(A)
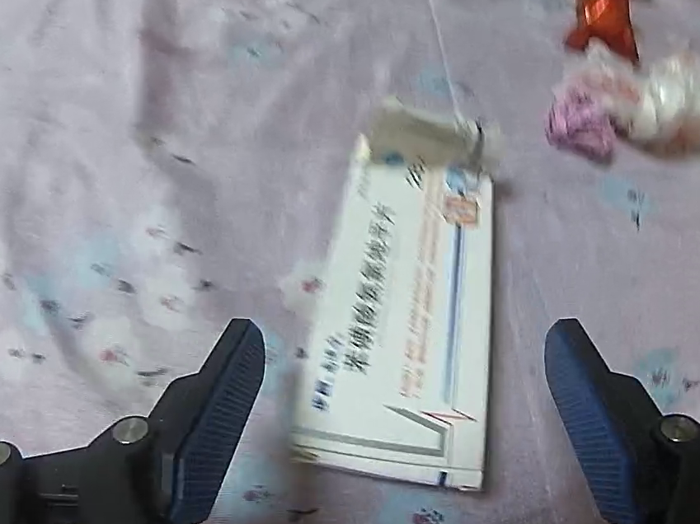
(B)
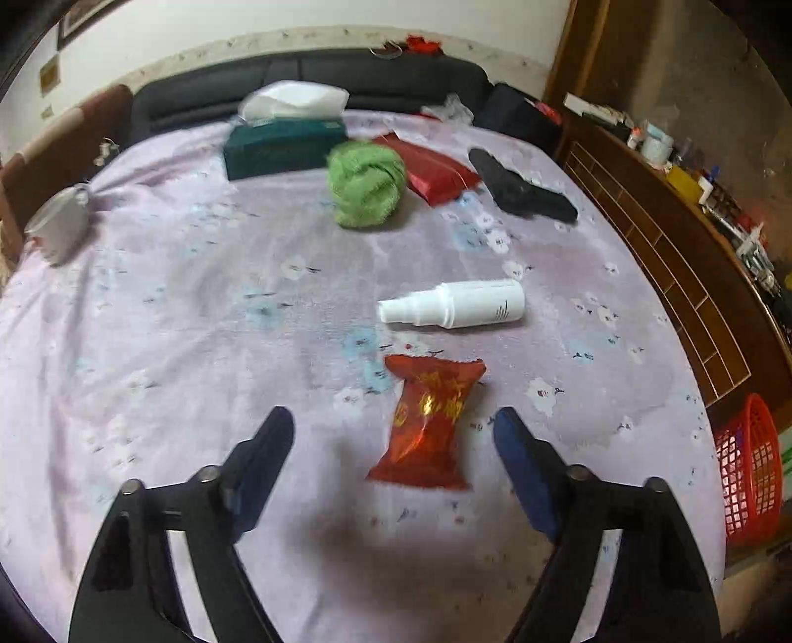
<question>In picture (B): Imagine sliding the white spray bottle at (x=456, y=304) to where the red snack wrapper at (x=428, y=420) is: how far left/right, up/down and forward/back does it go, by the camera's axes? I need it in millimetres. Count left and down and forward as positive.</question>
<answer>[23, 56, -55]</answer>
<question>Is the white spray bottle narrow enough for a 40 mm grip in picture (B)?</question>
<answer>Yes.</answer>
